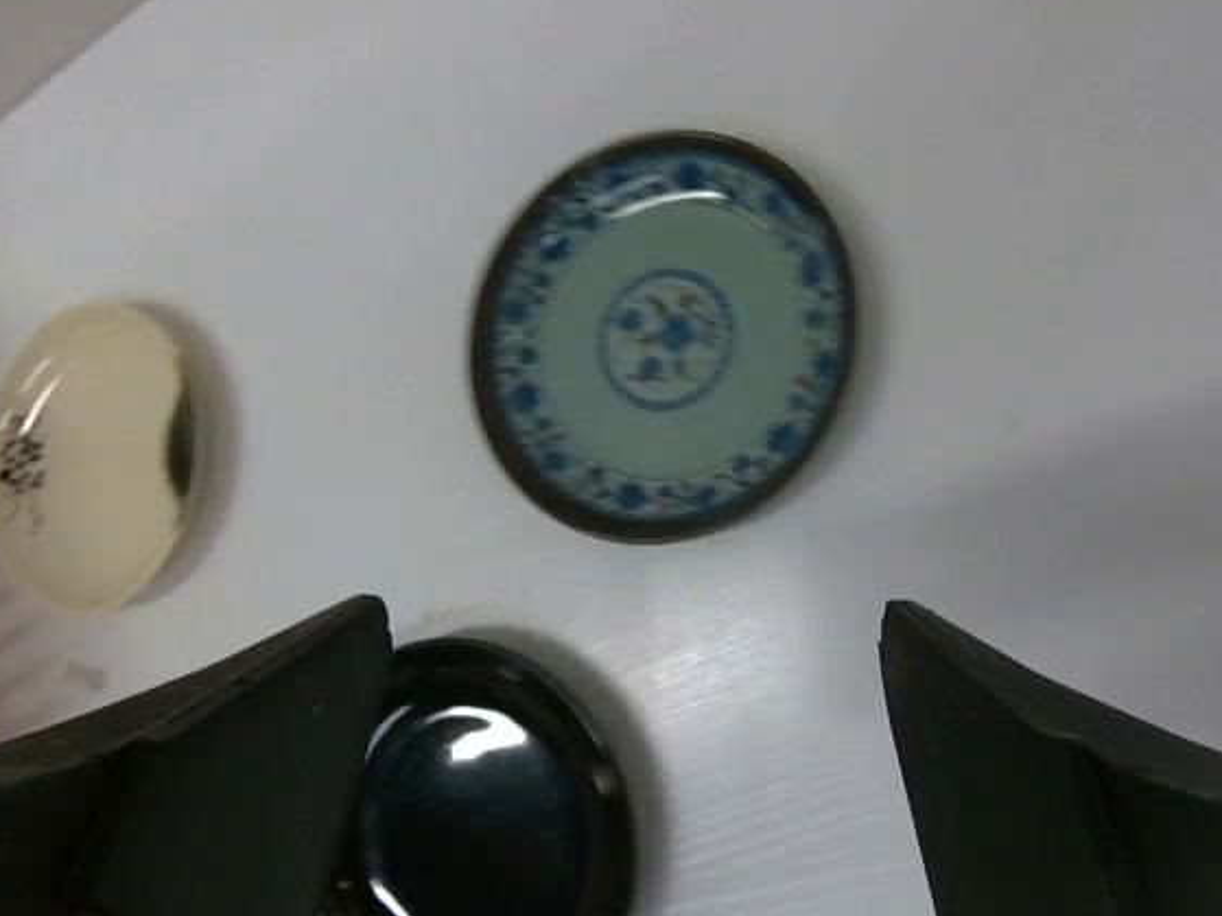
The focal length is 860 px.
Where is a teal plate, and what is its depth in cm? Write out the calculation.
Position in the image: (661, 348)
Edge pixels: (663, 134), (663, 541)
Size in the image = 541 - 134 = 407 px
Actual size: about 15.1 cm
Depth = focal length * actual size / size in the image = 860 * 15.1 / 407 = 31.9 cm
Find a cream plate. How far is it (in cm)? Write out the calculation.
Position in the image: (88, 447)
Edge pixels: (78, 609), (99, 304)
Size in the image = sqrt((99 - 78)^2 + (609 - 304)^2) = 306 px
Actual size: about 15.4 cm
Depth = focal length * actual size / size in the image = 860 * 15.4 / 306 = 43.3 cm
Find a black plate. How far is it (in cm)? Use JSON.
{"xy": [477, 908], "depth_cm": 33.2}
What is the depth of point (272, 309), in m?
0.39
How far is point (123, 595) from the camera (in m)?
0.41
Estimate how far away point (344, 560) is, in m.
0.37
